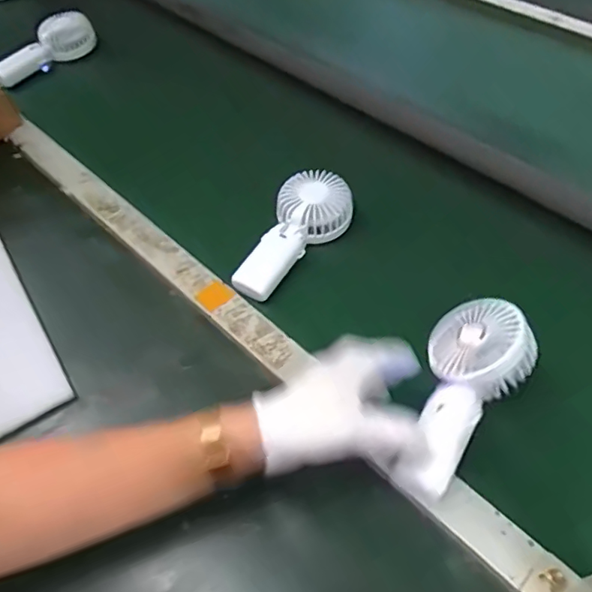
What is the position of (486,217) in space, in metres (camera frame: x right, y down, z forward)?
(0.221, -0.091, 0.615)

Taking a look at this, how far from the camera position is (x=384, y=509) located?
0.419 m

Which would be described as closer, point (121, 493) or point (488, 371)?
point (121, 493)

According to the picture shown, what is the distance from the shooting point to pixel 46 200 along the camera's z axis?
651 mm

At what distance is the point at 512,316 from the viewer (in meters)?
0.457

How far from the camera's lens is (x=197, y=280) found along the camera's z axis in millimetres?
572

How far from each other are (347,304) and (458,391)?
22.1 centimetres

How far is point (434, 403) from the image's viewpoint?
0.450 m

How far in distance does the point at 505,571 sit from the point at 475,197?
0.381 m

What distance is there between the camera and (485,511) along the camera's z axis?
16.68 inches

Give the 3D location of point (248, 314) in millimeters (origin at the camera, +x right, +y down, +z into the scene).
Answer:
(-49, 20, 549)

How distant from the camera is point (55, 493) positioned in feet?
1.130

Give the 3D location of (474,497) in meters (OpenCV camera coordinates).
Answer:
(0.144, 0.163, 0.427)

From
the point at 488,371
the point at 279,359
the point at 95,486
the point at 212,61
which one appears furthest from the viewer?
the point at 212,61

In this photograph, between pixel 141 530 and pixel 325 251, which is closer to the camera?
pixel 141 530

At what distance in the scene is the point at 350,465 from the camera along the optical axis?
42.1 cm

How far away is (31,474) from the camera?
0.340 m

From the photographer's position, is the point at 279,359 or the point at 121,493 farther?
the point at 279,359

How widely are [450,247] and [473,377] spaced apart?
0.229m

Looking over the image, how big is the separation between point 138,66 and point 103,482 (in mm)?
826

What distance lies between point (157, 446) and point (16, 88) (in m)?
0.731

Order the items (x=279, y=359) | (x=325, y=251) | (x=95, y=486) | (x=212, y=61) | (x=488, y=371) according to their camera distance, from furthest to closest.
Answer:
1. (x=212, y=61)
2. (x=325, y=251)
3. (x=279, y=359)
4. (x=488, y=371)
5. (x=95, y=486)

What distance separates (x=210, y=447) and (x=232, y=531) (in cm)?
9.2
